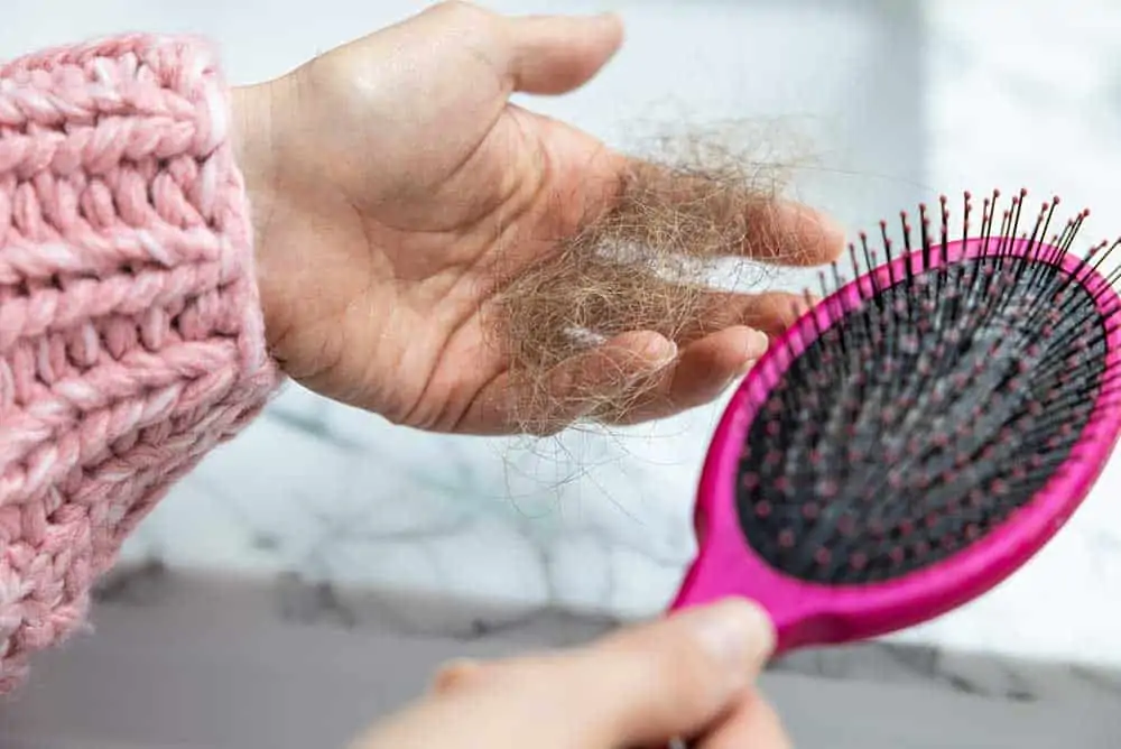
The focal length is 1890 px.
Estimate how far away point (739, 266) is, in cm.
48.4
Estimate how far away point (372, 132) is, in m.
0.448
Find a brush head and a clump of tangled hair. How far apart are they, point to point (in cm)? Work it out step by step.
Brush head: at (920, 407), depth ≈ 39.8 cm
Clump of tangled hair: at (640, 269), depth ≈ 47.4 cm
Gap in the image plane ≈ 6.5 cm
Depth gap = 47.4 - 39.8 = 7.6 cm
Total distance = sqrt(gap in the image plane^2 + depth gap^2) = sqrt(6.5^2 + 7.6^2) = 10.0 cm
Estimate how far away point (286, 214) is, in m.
0.454
